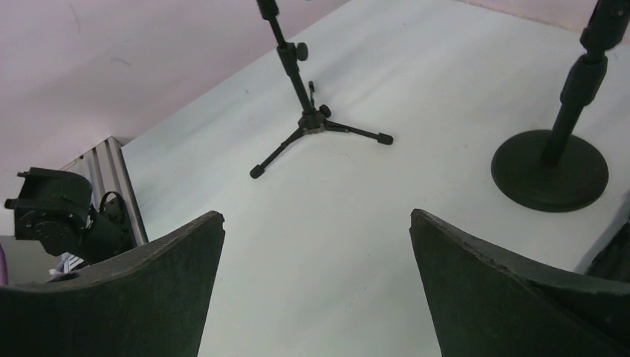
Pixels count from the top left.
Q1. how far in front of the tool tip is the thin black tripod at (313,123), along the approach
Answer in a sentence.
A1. Along the tool axis, the thin black tripod at (313,123) sits beyond the tool tip by 289 mm.

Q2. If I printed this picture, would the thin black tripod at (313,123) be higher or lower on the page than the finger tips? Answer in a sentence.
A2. In the picture, the thin black tripod at (313,123) appears higher than the finger tips.

